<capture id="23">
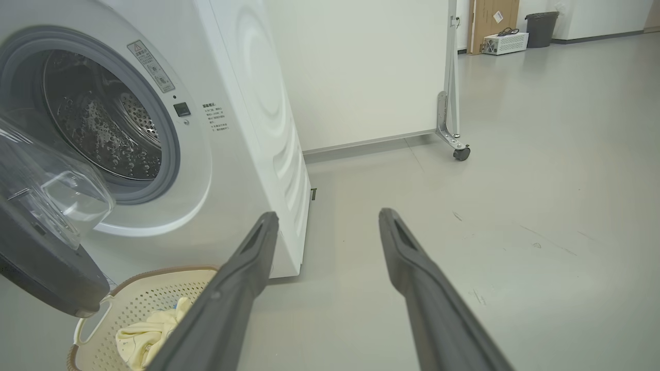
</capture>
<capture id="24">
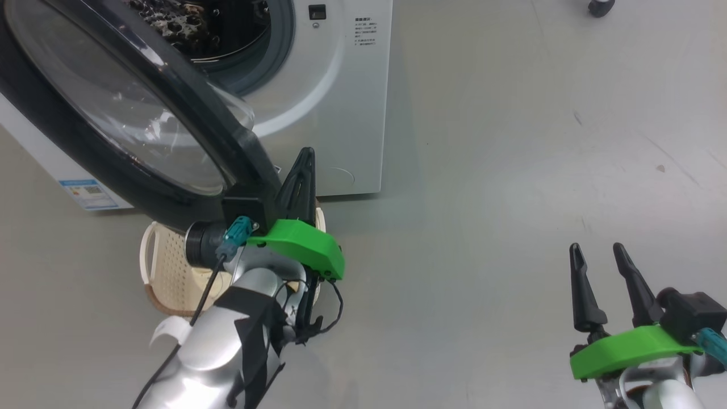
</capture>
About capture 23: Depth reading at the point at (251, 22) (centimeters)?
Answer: 52.1 cm
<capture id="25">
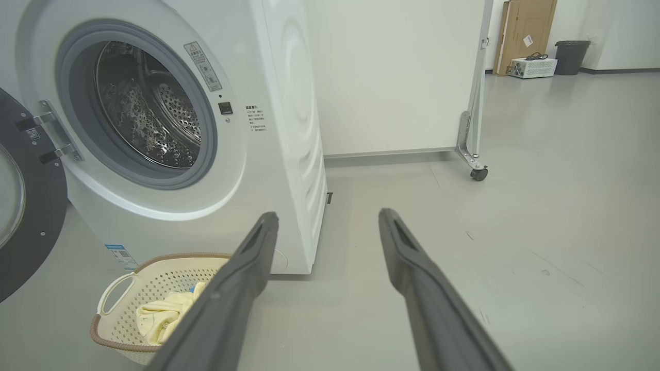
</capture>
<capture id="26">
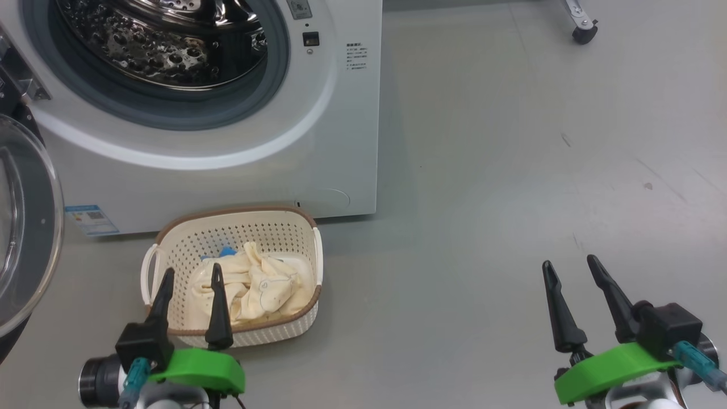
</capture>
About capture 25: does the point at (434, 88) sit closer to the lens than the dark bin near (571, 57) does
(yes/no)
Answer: yes
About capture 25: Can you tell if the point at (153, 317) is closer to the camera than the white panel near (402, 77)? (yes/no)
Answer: yes
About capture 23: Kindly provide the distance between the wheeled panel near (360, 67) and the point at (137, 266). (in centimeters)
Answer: 94.2 cm
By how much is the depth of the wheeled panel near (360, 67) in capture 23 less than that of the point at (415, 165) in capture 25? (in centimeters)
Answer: 20.5 cm
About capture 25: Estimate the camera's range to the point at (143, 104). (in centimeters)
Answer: 64.9 cm
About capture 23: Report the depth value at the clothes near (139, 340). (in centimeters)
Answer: 48.0 cm
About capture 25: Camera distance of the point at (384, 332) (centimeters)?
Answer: 55.1 cm
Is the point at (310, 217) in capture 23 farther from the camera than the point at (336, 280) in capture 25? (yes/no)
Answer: yes
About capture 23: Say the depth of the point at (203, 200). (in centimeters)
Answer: 51.5 cm
